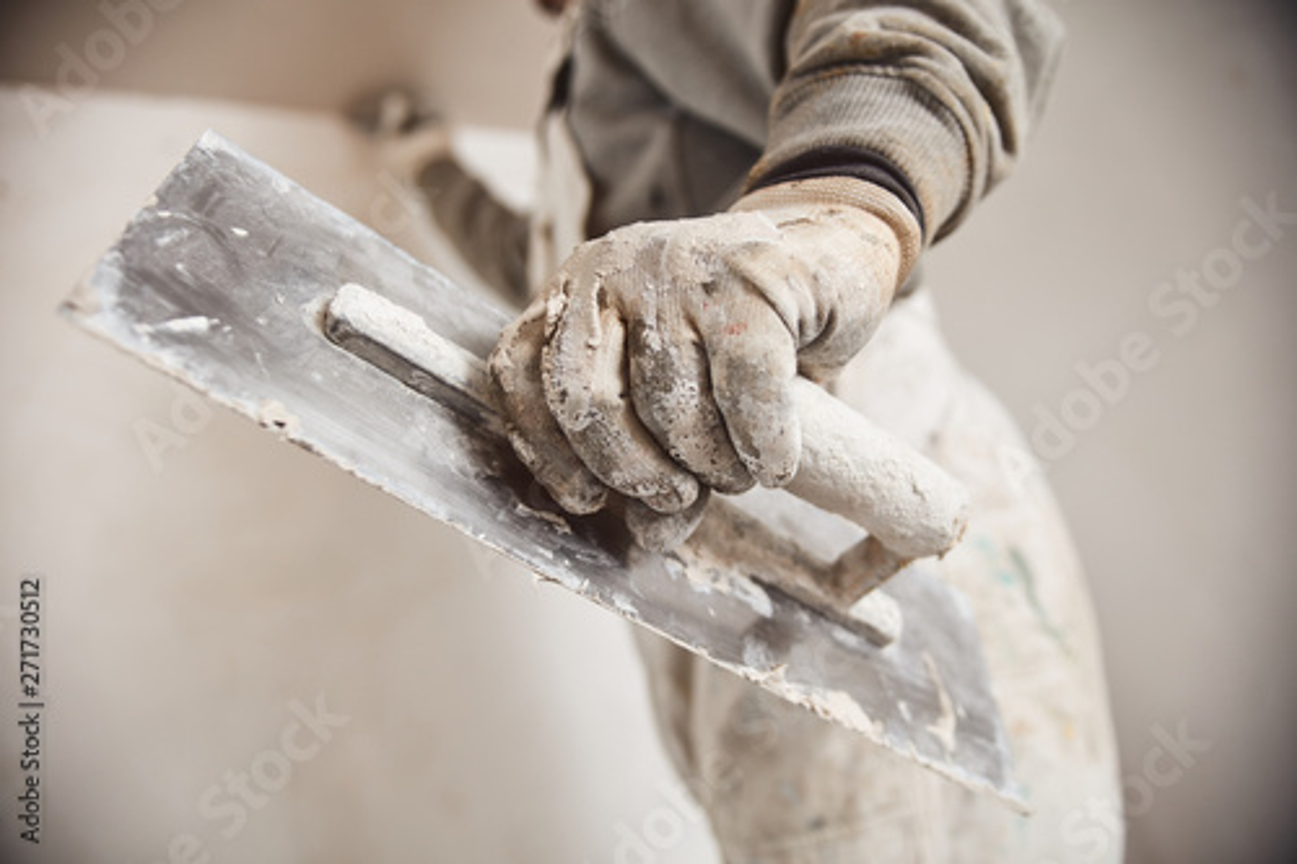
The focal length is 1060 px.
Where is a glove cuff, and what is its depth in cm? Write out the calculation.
Position in the image: (849, 198)
Edge pixels: (748, 193), (922, 234)
Apparent span = √((922 − 748)² + (234 − 193)²) = 179 px
Actual span ≈ 5.9 cm
Distance from the camera = focal length × actual span / apparent span = 1060 × 5.9 / 179 = 34.9 cm
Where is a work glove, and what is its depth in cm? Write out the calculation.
Position in the image: (699, 346)
Edge pixels: (527, 465), (901, 206)
Apparent span = √((901 − 527)² + (465 − 206)²) = 455 px
Actual span ≈ 13.0 cm
Distance from the camera = focal length × actual span / apparent span = 1060 × 13.0 / 455 = 30.3 cm
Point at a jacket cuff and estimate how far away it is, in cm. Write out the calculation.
Position in the image: (875, 141)
Edge pixels: (774, 107), (968, 175)
Apparent span = √((968 − 774)² + (175 − 107)²) = 206 px
Actual span ≈ 7.2 cm
Distance from the camera = focal length × actual span / apparent span = 1060 × 7.2 / 206 = 37.0 cm
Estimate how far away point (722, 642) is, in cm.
35.7
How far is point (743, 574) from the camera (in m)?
0.381
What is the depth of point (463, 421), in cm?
33.4
